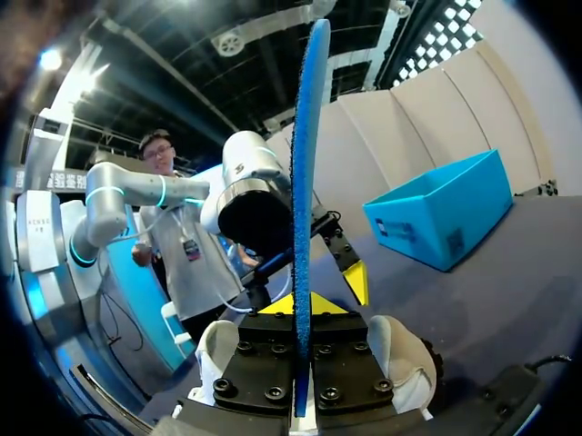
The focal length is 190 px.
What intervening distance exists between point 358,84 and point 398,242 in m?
6.545

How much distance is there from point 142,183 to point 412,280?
700 mm

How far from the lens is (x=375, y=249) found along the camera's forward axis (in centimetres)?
58.3

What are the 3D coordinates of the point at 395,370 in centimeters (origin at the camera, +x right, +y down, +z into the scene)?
(4.7, 7.6, 6.9)

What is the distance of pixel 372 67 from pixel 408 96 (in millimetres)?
4417

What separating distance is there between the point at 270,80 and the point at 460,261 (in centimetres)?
556.2

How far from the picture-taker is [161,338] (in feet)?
5.028

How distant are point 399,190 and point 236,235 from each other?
0.594m

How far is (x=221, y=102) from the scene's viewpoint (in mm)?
3999

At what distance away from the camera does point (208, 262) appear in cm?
78.4

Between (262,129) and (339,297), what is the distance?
6309mm

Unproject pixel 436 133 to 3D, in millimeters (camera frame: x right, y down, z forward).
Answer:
(1478, -1004, 1603)

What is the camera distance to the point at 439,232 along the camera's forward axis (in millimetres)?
256

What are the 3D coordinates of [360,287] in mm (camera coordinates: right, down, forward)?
(48, 55, 152)

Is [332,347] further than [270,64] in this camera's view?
No

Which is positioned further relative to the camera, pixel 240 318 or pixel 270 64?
pixel 270 64

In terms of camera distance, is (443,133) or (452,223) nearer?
(452,223)

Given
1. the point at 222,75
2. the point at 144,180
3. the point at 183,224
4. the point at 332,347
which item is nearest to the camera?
the point at 332,347

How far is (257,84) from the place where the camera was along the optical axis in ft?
13.099

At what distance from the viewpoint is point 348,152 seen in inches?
67.18

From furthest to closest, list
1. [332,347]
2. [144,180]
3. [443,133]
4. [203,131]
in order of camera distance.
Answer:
[203,131]
[443,133]
[144,180]
[332,347]

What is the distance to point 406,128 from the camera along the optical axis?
1709 millimetres

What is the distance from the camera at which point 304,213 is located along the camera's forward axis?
67 millimetres
